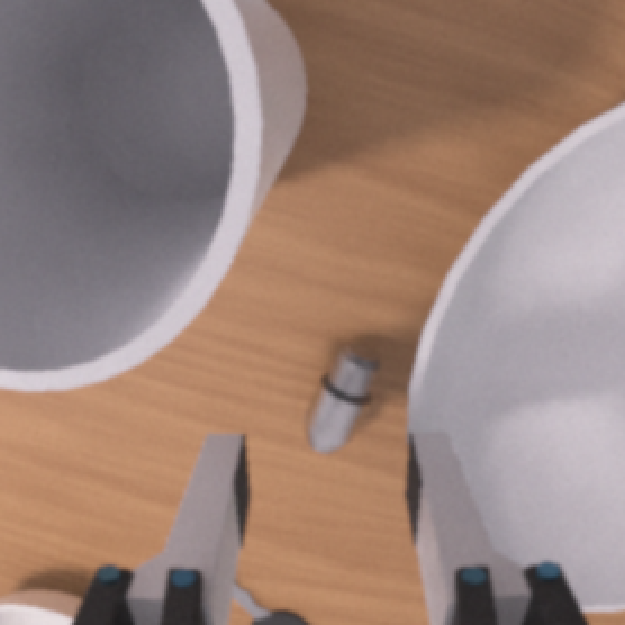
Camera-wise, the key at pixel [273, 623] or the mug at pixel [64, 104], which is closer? the mug
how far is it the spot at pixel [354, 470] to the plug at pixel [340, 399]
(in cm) 4.4 cm
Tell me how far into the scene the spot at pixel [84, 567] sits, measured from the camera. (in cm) 24.9 cm
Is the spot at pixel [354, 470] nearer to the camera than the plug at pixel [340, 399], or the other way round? the plug at pixel [340, 399]
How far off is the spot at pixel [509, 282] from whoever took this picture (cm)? 17.8 cm
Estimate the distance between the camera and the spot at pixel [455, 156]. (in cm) 17.7 cm
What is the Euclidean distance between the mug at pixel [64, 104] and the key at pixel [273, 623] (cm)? 22.5 cm
